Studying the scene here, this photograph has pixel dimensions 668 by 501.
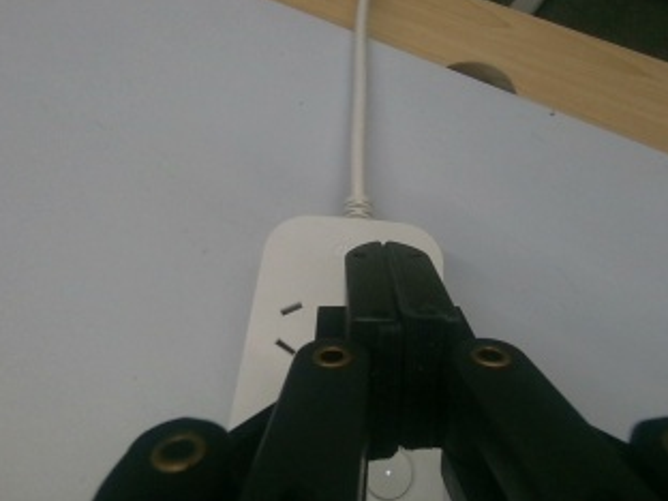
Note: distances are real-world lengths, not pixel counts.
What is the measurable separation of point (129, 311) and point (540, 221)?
0.186 meters

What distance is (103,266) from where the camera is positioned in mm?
203

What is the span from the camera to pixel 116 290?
0.199 m

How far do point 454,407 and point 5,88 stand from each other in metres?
0.291

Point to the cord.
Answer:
(360, 99)

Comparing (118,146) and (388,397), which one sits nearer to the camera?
(388,397)

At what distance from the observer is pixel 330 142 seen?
0.772ft

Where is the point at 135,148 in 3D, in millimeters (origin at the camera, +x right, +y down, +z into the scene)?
(-100, -51, 233)

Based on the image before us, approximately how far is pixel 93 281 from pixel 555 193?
21.4 cm

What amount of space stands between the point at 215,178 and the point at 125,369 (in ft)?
0.312

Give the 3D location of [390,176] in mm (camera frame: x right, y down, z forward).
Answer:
(27, -36, 225)

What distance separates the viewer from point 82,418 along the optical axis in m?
0.175

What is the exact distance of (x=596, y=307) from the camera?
0.195 meters

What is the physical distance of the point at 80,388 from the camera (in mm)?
180

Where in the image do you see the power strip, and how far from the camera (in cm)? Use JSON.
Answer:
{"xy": [302, 283], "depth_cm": 16.6}

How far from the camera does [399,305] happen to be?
8.1 cm

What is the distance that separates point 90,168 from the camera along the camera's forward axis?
228mm

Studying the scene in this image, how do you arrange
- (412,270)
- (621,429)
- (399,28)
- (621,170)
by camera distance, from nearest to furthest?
(412,270), (621,429), (621,170), (399,28)

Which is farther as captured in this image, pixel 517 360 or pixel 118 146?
pixel 118 146
